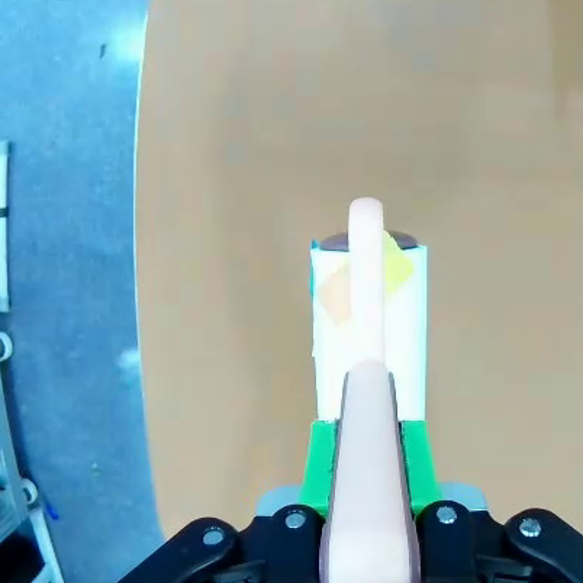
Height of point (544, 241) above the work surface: 0 inches.
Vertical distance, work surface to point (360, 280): 11 inches.
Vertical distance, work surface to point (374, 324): 11 inches.
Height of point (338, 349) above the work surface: 10 inches.
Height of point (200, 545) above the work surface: 14 inches.
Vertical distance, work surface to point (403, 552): 14 inches.
